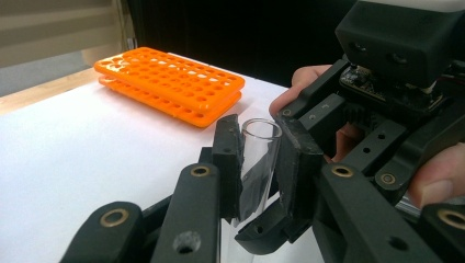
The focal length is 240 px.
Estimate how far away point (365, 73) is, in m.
0.126
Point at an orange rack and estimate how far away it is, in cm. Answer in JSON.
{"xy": [188, 89], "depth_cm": 36.0}
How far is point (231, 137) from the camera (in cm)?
9.1
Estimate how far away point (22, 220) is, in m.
0.222
